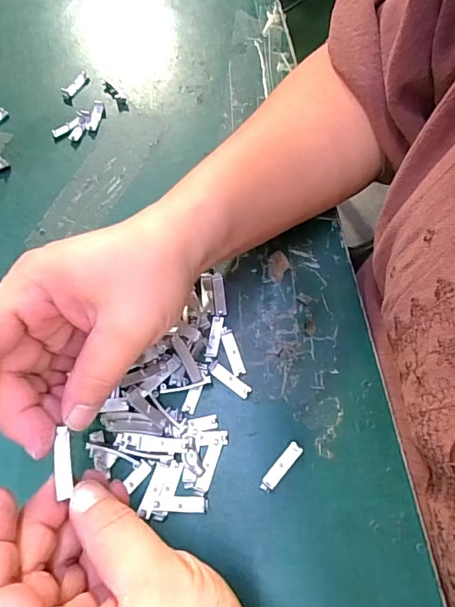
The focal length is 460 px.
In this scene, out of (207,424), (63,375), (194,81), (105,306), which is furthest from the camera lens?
(194,81)

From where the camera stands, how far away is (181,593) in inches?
6.78

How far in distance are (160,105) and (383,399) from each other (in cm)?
27.8

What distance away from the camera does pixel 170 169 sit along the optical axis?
0.336 m

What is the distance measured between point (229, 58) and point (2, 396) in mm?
322

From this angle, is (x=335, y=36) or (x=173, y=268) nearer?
(x=173, y=268)

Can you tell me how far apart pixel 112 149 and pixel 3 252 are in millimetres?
109

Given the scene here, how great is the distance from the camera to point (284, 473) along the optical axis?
0.251 m

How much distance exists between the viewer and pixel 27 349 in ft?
0.690

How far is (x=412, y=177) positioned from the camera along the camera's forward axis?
234mm

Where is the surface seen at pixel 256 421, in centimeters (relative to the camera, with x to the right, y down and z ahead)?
(1.7, 6.6, 26.5)

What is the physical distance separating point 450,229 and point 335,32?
0.537 feet

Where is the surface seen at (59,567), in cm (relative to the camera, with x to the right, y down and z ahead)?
(-6.8, 10.6, 20.2)

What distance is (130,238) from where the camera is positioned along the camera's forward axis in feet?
0.677

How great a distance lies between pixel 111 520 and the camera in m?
0.189

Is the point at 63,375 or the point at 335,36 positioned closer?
the point at 63,375

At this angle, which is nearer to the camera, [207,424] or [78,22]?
[207,424]

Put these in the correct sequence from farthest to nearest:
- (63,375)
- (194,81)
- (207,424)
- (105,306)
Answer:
(194,81) > (207,424) > (63,375) > (105,306)

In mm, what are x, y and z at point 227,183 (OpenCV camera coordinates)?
(0, -62, 233)

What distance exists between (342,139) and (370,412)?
159mm

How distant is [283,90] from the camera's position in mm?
277

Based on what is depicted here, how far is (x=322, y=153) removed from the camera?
0.853ft

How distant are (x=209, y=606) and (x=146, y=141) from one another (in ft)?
0.968
